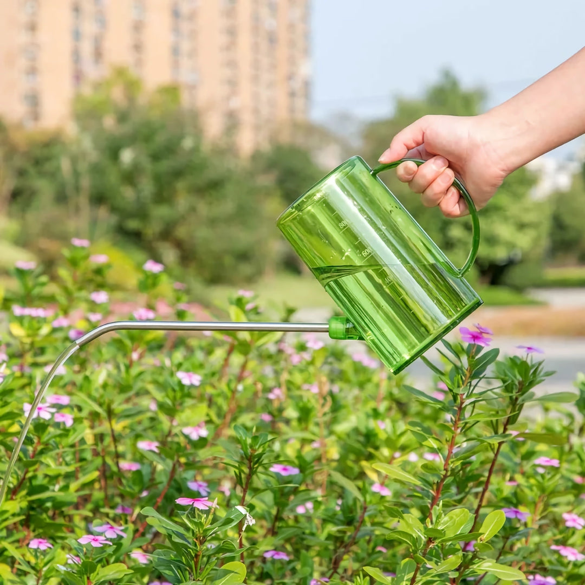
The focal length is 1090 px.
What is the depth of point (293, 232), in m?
0.965
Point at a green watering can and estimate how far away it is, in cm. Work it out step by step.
Pixel: (379, 261)
Opposite edges: (316, 184), (440, 337)
Span in pixels = √((440 − 316)² + (337 − 184)²) = 197 px
True span ≈ 16.9 cm
Distance from the camera = focal length × true span ÷ span in pixels = 1090 × 16.9 ÷ 197 = 93.5 cm
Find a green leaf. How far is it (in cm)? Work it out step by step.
Pixel: (498, 570)
Opposite edges: (473, 565), (525, 577)
Span in pixels = √((525 − 473)² + (577 − 565)²) = 53 px
True span ≈ 4.4 cm
Distance from the camera = focal length × true span ÷ span in pixels = 1090 × 4.4 ÷ 53 = 90.5 cm
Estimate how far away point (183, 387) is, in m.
1.198
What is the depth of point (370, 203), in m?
0.946
